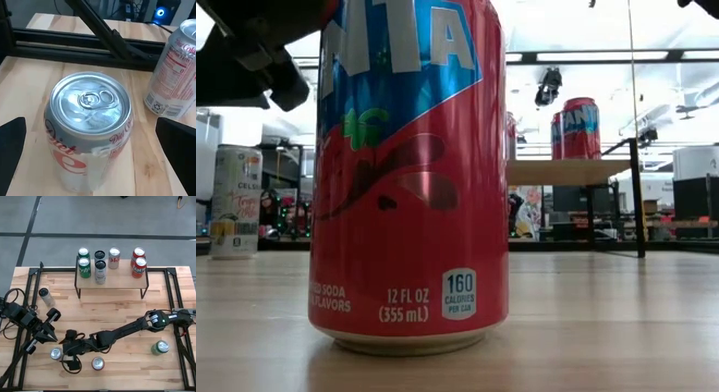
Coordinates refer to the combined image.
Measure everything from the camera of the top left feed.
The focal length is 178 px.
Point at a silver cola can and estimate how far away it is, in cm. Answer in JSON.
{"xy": [88, 128], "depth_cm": 10.5}
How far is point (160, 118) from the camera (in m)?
0.104
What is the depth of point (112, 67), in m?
0.332
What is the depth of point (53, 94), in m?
0.119
